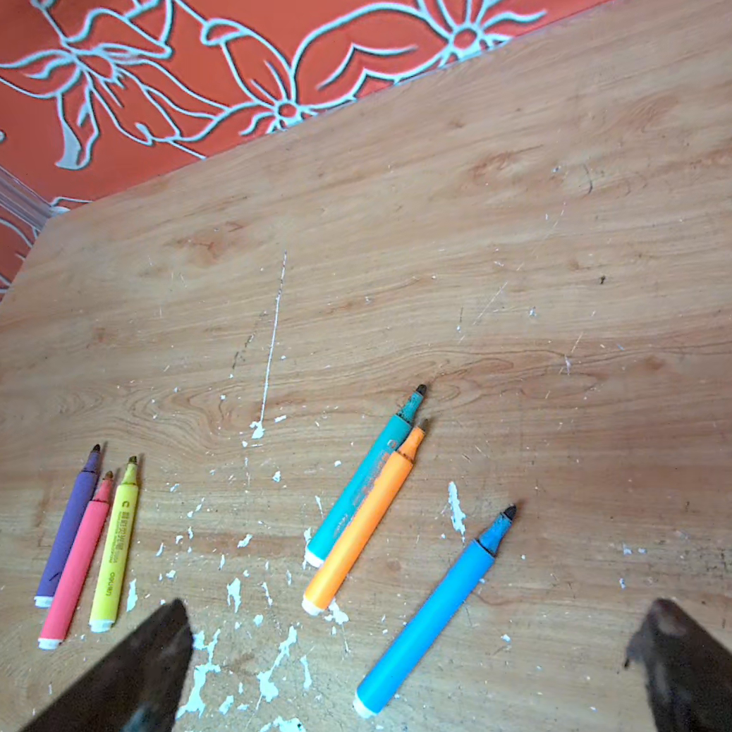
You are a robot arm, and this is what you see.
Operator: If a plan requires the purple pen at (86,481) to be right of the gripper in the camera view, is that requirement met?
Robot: no
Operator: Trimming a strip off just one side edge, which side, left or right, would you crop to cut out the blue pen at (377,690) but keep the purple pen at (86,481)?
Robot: right
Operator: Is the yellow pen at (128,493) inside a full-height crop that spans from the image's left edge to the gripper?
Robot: yes
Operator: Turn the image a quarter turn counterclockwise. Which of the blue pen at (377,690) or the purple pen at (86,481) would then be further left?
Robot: the purple pen
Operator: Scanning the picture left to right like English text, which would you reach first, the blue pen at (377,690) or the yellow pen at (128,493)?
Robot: the yellow pen
